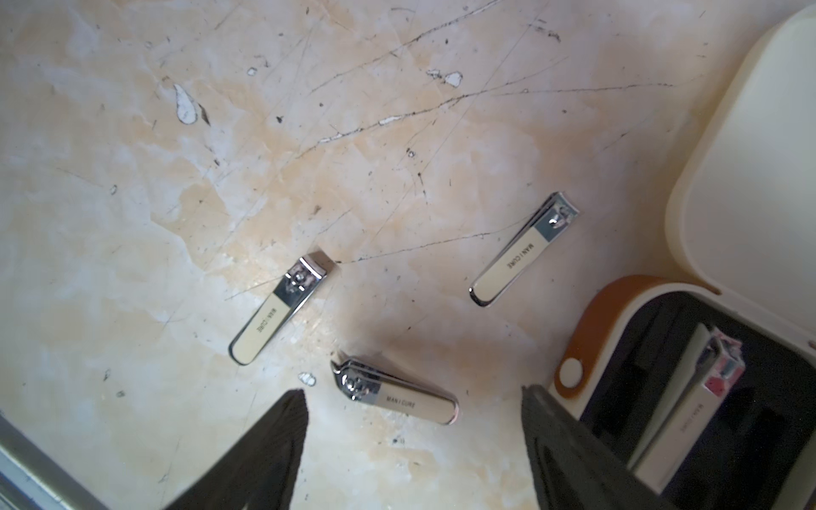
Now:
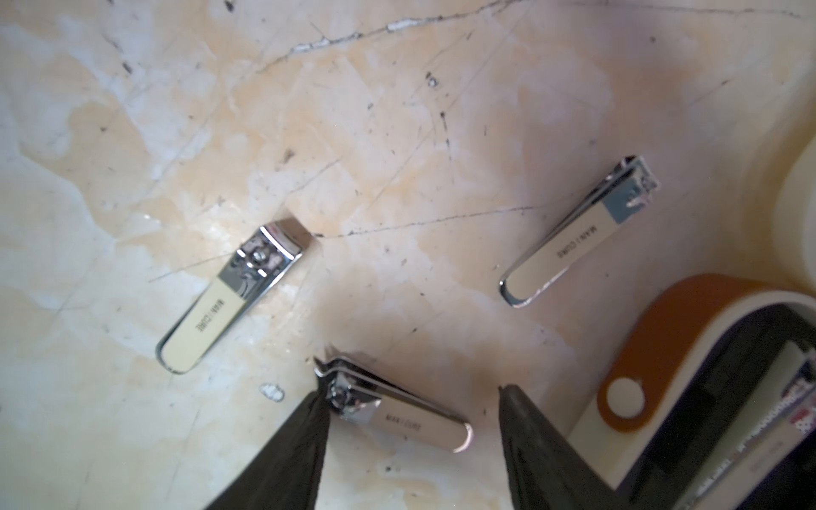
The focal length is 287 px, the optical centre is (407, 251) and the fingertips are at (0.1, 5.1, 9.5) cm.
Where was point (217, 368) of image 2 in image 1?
[268, 361]
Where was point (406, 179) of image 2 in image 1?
[397, 219]
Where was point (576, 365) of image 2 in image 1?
[537, 352]
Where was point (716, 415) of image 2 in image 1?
[650, 385]
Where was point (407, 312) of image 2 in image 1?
[402, 315]
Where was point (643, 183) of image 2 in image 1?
[562, 211]
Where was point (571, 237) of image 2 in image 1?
[516, 253]
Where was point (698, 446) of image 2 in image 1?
[640, 411]
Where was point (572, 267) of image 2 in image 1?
[520, 275]
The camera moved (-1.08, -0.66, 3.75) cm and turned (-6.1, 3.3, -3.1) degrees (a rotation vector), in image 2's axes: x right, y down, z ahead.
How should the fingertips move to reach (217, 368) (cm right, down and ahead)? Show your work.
Same point in image 1: (268, 361)
Lens distortion: small
Corrected for the turn = (268, 361) rotated by (6.1, -3.3, 3.1) degrees = (247, 322)
Parallax in y = 322 - 368 = -46 px
Pixels from centre = 322 - 251 = 71 px
Depth = (focal length * move down - pixels from centre * move ahead) / parallax = (287 * (-0.66) - 71 * 3.75) / (-46) = (-189.42 - 266.25) / (-46) = -455.67 / (-46) = 9.9 cm
Right of the camera: about -6.6 cm
Down from the camera: about 3.8 cm
Offset = (right, down, depth) - fingertips = (-6.6, 3.8, 9.9) - (0.1, 5.1, 9.5) = (-6.7, -1.3, 0.4) cm
Between the fingers? no
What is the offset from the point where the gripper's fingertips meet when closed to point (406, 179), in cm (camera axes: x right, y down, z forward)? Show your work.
Same point in image 1: (397, 219)
Lens distortion: small
Corrected for the turn = (397, 219) rotated by (6.1, -3.3, 3.1) degrees = (383, 186)
Parallax in x = 383 - 406 = -23 px
Pixels from centre = 383 - 407 = -24 px
Depth = (focal length * move right - pixels from centre * move ahead) / parallax = (287 * (-1.08) - (-24) * 3.75) / (-23) = (-309.96 - (-90)) / (-23) = -219.96 / (-23) = 9.6 cm
Right of the camera = (x - centre x) * depth / focal length = (406 - 407) * 9.6 / 287 = 0.0 cm
Down from the camera = (y - centre y) * depth / focal length = (179 - 251) * 9.6 / 287 = -2.4 cm
Offset = (right, down, depth) - fingertips = (0.0, -2.4, 9.6) - (0.1, 5.1, 9.5) = (-0.1, -7.5, 0.1) cm
Between the fingers? no
